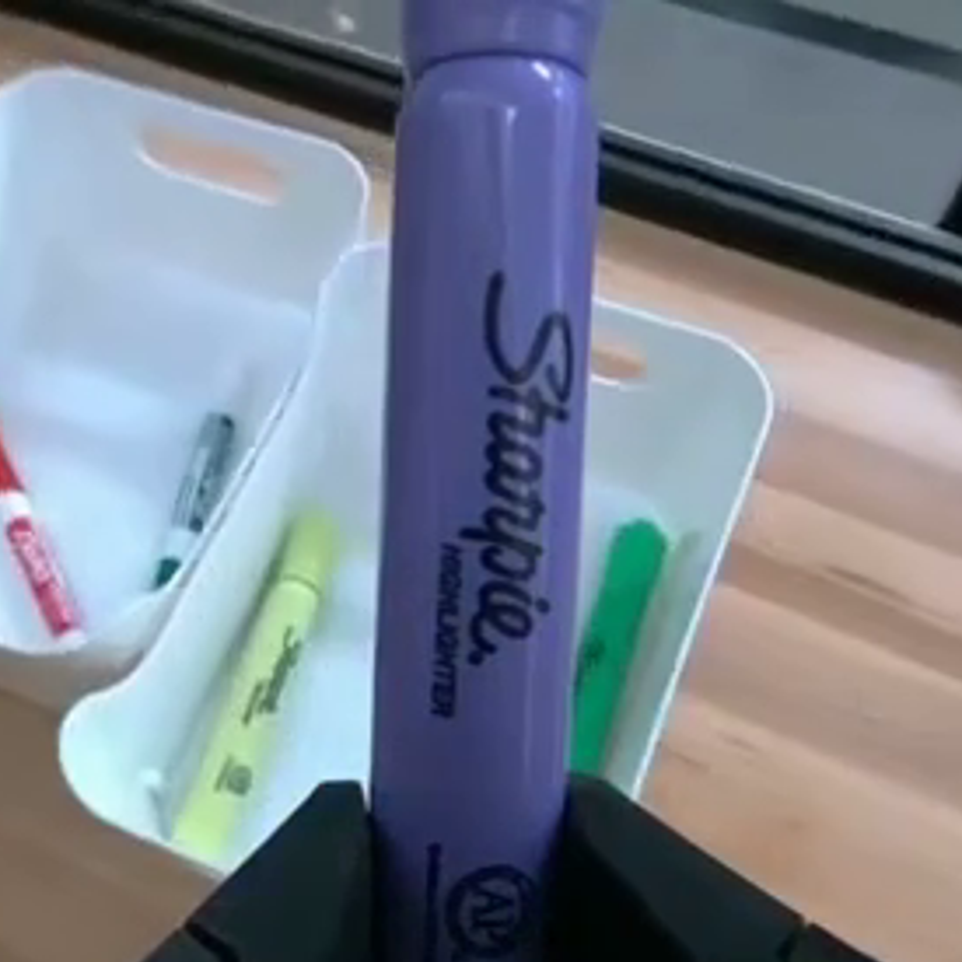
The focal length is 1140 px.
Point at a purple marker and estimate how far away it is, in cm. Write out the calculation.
Pixel: (498, 120)
Opposite edges: (382, 580), (574, 590)
Apparent span = √((574 − 382)² + (590 − 580)²) = 192 px
Real span ≈ 1.5 cm
Depth = focal length × real span / apparent span = 1140 × 1.5 / 192 = 8.9 cm
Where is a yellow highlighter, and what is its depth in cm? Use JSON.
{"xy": [218, 792], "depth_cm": 33.9}
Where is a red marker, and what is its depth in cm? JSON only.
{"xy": [33, 547], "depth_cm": 38.4}
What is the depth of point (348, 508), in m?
0.391
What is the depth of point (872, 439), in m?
0.404
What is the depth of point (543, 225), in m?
0.085
